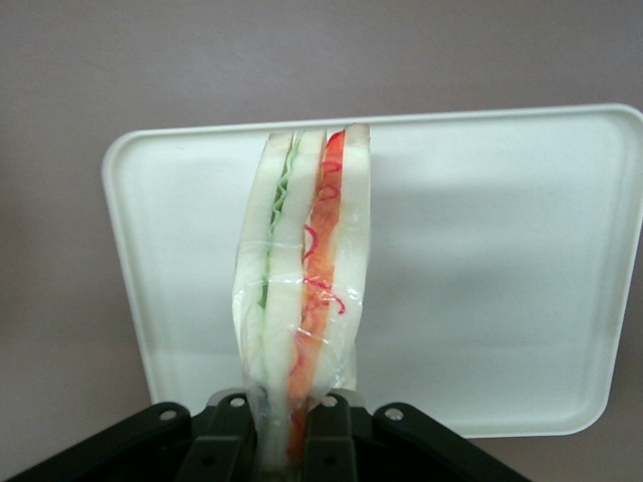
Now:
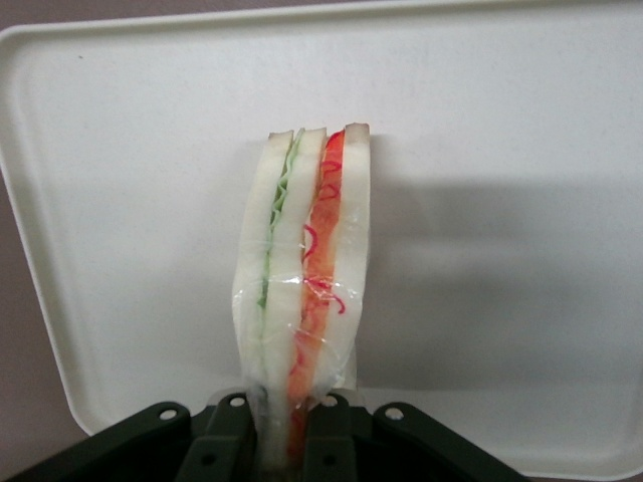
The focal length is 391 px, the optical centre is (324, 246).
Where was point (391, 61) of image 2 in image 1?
[408, 150]
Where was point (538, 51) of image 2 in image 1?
[505, 144]
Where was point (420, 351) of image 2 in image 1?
[432, 350]
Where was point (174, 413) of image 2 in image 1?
on the gripper
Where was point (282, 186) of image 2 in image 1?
moved
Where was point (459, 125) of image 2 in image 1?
[455, 191]
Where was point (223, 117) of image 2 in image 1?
hidden
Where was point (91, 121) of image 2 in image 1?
[186, 193]
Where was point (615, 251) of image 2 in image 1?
[563, 272]
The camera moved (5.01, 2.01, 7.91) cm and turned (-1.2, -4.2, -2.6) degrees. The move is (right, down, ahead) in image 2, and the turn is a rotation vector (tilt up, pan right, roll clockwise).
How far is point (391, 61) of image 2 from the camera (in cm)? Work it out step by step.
In image 1: (408, 150)
Lens distortion: small
Corrected for the turn = (408, 150) rotated by (1.2, 4.2, 2.6) degrees = (444, 144)
Shift in y = 144 - 61 = 83 px
Pixels from centre = 144 - 246 = -102 px
Depth = (focal length * move down - pixels from centre * move ahead) / shift = (391 * 2.01 - (-102) * 7.91) / 83 = (785.91 - (-806.82)) / 83 = 1592.73 / 83 = 19.2 cm
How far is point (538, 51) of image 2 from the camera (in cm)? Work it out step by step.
In image 1: (505, 144)
Lens distortion: small
Corrected for the turn = (505, 144) rotated by (1.2, 4.2, 2.6) degrees = (547, 140)
Shift in y = 140 - 51 = 89 px
Pixels from centre = 140 - 246 = -106 px
Depth = (focal length * move down - pixels from centre * move ahead) / shift = (391 * 2.01 - (-106) * 7.91) / 89 = (785.91 - (-838.46)) / 89 = 1624.37 / 89 = 18.3 cm
